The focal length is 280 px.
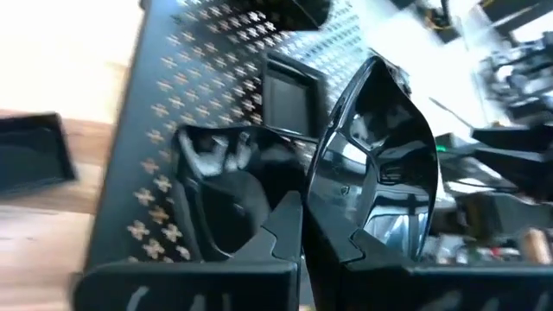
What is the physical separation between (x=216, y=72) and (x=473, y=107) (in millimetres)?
4675

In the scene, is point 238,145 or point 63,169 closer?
point 238,145

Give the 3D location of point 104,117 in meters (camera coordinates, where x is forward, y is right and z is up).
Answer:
(0.272, -0.171, 0.040)

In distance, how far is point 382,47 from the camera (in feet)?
8.517

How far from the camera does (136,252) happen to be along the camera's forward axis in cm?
13.0

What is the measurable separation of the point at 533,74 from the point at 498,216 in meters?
4.921

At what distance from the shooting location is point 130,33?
0.310m

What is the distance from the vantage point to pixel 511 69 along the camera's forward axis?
4.095 m

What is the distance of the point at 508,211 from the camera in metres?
0.453

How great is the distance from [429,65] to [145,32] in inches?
146.79

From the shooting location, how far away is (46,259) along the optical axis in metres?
0.221

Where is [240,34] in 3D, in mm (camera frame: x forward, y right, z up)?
(206, -28, 91)

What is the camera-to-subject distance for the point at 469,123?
358.2 cm

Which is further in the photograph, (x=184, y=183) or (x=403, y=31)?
(x=403, y=31)

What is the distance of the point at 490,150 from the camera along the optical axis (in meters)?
0.319

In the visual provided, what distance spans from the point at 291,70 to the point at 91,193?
0.208 m

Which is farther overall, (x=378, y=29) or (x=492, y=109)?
(x=492, y=109)

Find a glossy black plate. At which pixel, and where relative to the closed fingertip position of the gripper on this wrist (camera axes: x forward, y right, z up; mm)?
(379, 173), offset (26, 39, 12)
